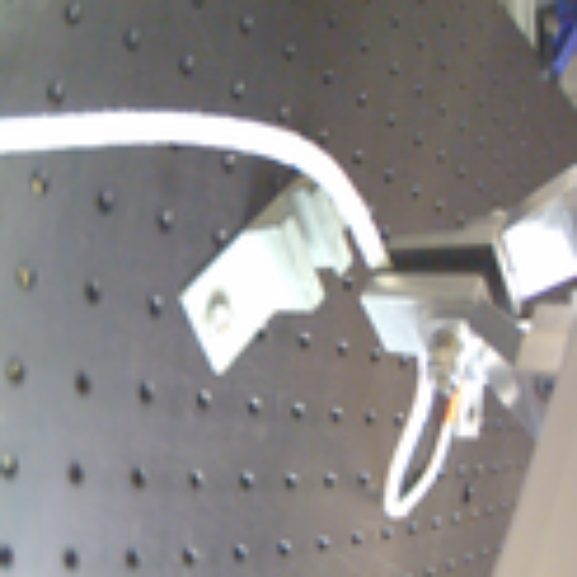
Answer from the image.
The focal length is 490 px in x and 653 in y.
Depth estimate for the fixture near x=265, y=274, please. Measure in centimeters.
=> Around 20.6 centimeters
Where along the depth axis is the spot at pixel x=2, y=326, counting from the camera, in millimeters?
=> Around 146 millimeters
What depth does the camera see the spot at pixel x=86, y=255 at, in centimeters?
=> Around 16.5 centimeters
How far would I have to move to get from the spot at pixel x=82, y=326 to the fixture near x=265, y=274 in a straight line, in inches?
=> Around 3.0 inches
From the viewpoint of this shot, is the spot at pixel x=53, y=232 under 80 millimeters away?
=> No
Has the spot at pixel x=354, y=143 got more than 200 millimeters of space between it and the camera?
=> Yes
